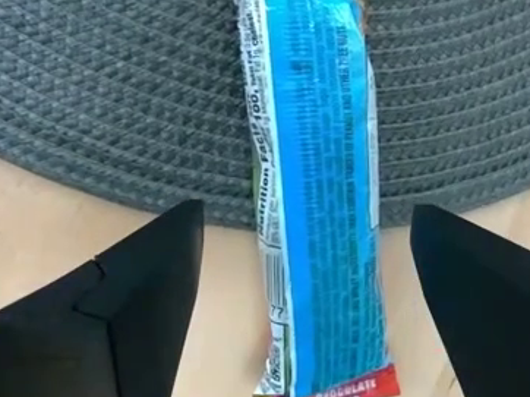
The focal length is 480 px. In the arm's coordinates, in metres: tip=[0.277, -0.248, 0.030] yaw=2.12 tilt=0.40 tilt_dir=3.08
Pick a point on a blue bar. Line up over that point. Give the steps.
Blue bar: pixel (308, 156)
Where the gripper would land: (306, 220)
Offset right in the picture ≈ 0.000 m
Offset up in the picture ≈ 0.016 m
Picture right, in the arm's axes = (cos(yaw), sin(yaw)) = (cos(2.12), sin(2.12)) = (-0.522, 0.853)
Picture up, in the arm's axes = (-sin(yaw), cos(yaw)) = (-0.853, -0.522)
Move = offset right * picture right + offset up * picture up = 0.000 * (-0.522, 0.853) + 0.016 * (-0.853, -0.522) = (-0.014, -0.008) m
Target = tip + move = (0.277, -0.248) + (-0.014, -0.008) = (0.263, -0.256) m
Distance to move = sqrt((-0.014)^2 + (-0.008)^2) = 0.016 m
Already lined up (within 0.02 m)? 0.016 < 0.02, so yes
